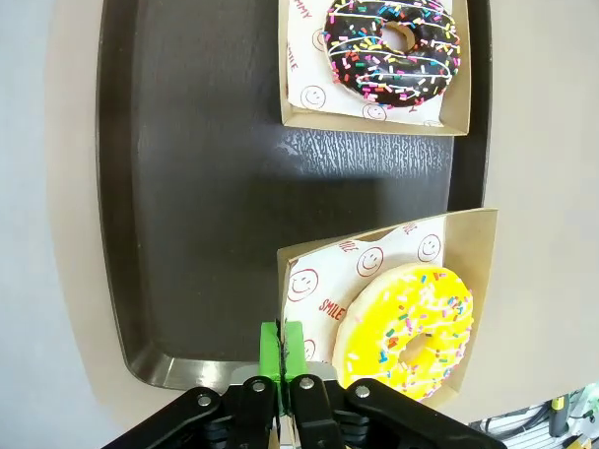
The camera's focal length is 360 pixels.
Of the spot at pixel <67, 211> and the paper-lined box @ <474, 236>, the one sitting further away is the spot at pixel <67, 211>.
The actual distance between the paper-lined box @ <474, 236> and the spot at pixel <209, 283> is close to two hundred millimetres.
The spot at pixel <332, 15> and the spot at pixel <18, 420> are five hundred seventy-six millimetres apart.
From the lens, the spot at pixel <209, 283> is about two hundred eighty-one millimetres away.
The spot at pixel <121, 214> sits two hundred fifty-four millimetres from the camera.
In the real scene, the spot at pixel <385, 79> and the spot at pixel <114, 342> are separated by three hundred sixteen millimetres, point to point.
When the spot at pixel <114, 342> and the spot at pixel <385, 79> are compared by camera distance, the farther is the spot at pixel <114, 342>.
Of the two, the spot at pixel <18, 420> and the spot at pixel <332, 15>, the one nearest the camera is the spot at pixel <332, 15>.
